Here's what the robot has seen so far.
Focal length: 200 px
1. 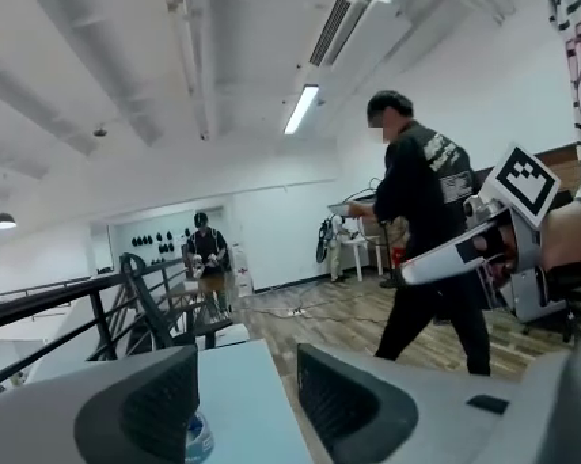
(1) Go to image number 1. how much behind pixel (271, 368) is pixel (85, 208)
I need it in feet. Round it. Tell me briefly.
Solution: Approximately 9 feet.
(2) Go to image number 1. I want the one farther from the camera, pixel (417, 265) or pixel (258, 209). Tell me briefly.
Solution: That's pixel (258, 209).
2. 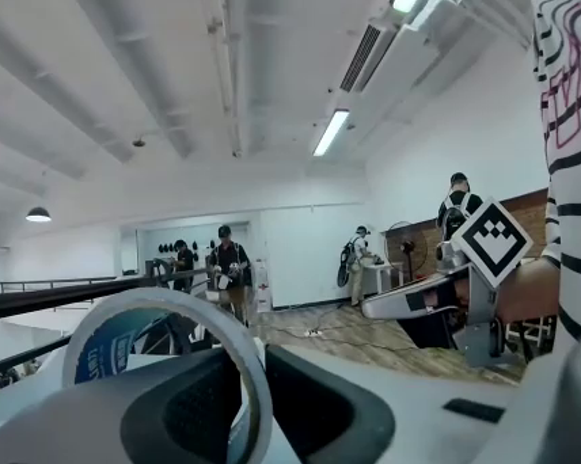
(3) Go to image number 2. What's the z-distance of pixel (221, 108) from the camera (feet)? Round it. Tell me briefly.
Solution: Roughly 10 feet.
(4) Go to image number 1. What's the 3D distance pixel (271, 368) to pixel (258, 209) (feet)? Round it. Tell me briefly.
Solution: Best guess: 14 feet.
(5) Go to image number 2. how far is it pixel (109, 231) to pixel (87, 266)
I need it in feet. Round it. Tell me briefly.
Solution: I'd say 4 feet.
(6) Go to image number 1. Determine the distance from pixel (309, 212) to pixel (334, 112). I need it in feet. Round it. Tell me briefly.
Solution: Straight line: 7 feet.
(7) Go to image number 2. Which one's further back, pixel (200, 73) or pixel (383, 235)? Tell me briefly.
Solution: The more distant is pixel (383, 235).
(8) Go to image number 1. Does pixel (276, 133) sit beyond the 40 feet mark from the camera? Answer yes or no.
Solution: no
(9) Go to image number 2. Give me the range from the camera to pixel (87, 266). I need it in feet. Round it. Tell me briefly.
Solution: That's 11 feet.
